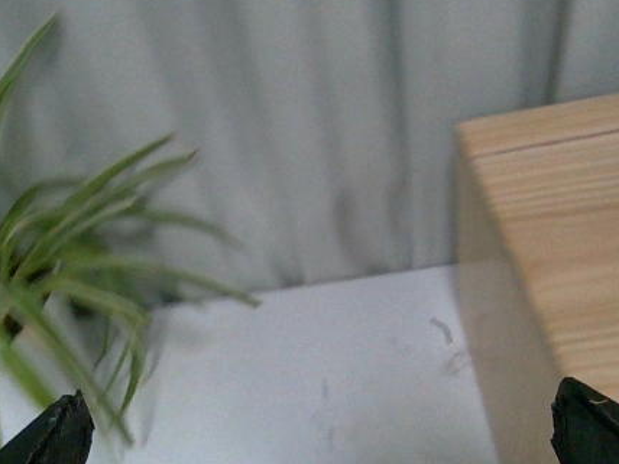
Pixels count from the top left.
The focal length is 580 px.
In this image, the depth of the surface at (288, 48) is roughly 45 cm.
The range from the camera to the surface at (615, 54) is 46 cm.
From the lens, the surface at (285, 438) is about 48 cm away.
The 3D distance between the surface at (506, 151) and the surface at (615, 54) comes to 15 cm.
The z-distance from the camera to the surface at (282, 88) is 47 cm.
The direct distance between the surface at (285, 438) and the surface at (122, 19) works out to 36 cm.
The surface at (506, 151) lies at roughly 39 cm from the camera.
